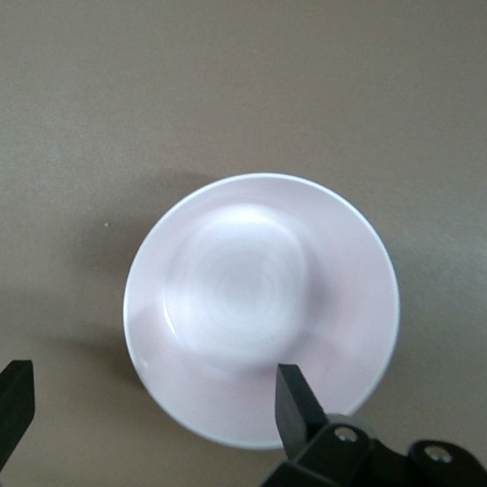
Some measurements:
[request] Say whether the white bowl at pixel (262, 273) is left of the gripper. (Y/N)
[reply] N
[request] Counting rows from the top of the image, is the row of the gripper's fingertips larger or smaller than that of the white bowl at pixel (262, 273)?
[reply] larger
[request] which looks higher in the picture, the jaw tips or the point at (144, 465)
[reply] the jaw tips
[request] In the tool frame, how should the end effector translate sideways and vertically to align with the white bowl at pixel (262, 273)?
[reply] right: 0.052m, up: 0.034m
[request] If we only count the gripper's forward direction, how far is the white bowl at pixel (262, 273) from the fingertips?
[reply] 0.062m
